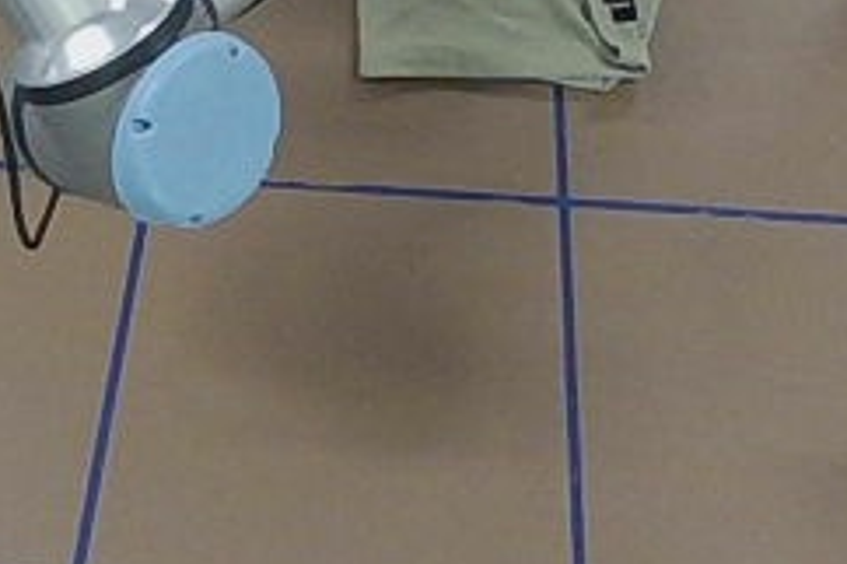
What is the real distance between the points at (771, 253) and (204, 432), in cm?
55.2
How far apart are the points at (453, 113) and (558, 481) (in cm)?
40.3
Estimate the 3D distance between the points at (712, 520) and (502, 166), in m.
0.39
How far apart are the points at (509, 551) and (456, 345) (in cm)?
19.2
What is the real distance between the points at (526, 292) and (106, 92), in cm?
56.8
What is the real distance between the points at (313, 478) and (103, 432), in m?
0.18
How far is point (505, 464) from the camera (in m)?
1.08
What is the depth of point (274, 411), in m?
1.11
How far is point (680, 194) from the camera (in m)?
1.25
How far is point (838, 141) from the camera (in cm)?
128.1
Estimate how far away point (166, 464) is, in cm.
108.5
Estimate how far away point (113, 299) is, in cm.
117.3
